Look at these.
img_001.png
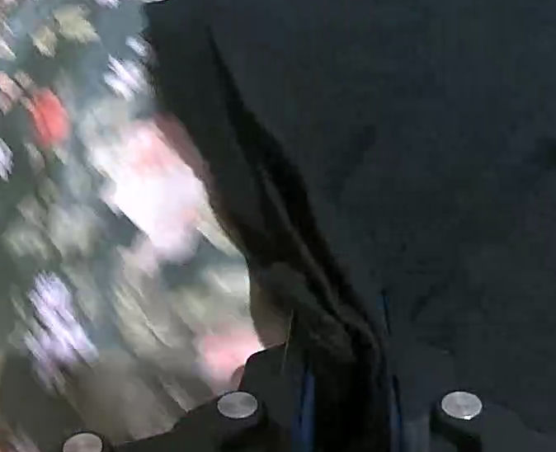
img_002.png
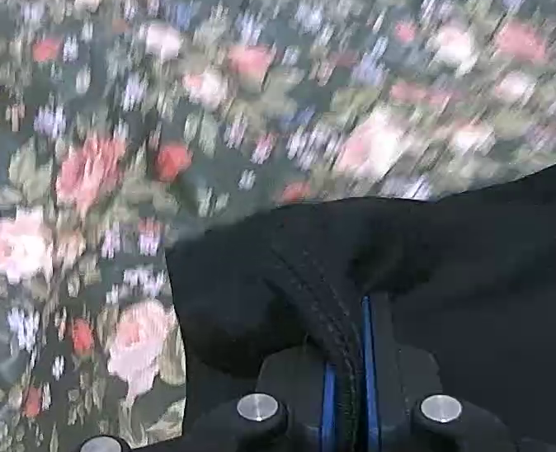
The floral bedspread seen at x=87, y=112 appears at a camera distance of 35.8 centimetres.
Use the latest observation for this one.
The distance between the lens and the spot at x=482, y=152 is 26.2 centimetres.
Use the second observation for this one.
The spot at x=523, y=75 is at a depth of 38.9 centimetres.
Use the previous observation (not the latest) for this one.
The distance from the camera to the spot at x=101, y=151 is 15.6 centimetres.
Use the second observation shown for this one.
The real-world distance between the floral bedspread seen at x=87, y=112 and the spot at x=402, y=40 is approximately 27.4 centimetres.
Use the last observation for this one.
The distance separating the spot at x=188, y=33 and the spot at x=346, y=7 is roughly 15.0 centimetres.
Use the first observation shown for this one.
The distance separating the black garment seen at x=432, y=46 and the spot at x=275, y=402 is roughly 14.1 centimetres.
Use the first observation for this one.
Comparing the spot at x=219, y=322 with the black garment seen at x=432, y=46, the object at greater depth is the black garment seen at x=432, y=46.
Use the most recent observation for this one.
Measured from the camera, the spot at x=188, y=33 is 40.1 centimetres away.
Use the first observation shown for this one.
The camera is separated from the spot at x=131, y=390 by 12.2 centimetres.
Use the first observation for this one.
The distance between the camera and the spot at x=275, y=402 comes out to 8.7 centimetres.
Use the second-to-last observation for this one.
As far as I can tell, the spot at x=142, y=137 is 15.9 centimetres from the camera.
